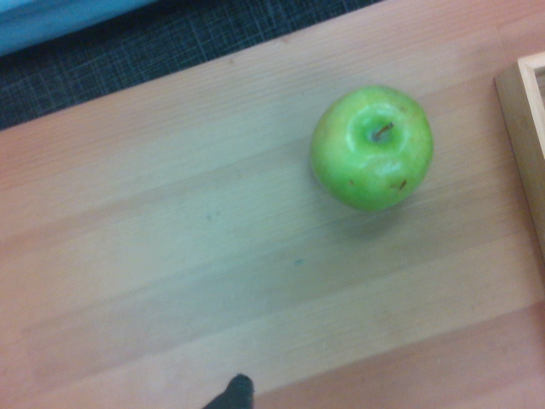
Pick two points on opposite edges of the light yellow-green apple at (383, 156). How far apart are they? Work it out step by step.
True size ≈ 6.5 cm
Edge pixels: (330, 107), (416, 187)
Apparent size = sqrt((416 - 330)^2 + (187 - 107)^2) = 117 px
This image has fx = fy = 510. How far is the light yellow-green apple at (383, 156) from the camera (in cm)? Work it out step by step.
Depth = focal length * true size / apparent size = 510 * 6.5 / 117 = 28.3 cm
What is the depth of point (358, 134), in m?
0.278
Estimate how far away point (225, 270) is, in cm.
33.2
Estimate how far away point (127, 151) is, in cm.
33.7
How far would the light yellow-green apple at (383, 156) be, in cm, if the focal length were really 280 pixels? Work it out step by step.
Depth = focal length * true size / apparent size = 280 * 6.5 / 117 = 15.6 cm
